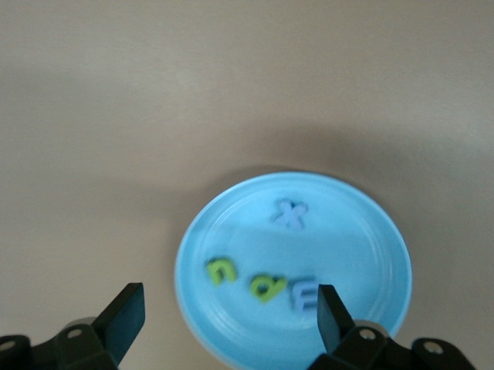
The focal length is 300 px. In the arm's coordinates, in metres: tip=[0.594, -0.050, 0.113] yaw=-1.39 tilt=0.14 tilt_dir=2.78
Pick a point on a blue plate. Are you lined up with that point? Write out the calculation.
Blue plate: at (348, 246)
Where the gripper would land: (246, 231)
Error right in the image ≈ 0.090 m
Error up in the image ≈ -0.012 m
Image right, in the arm's axes = (cos(yaw), sin(yaw)) = (cos(-1.39), sin(-1.39)) = (0.180, -0.984)
Image up, in the arm's axes = (-sin(yaw), cos(yaw)) = (0.984, 0.180)
Move = error right × image right + error up × image up = 0.090 × (0.180, -0.984) + (-0.012) × (0.984, 0.180) = (0.004, -0.091) m
Goal = tip + move = (0.594, -0.050) + (0.004, -0.091) = (0.598, -0.141) m
Distance to move = √(0.004² + (-0.091)²) = 0.091 m
Lined up (within 0.02 m)? 0.091 ≥ 0.02, so no
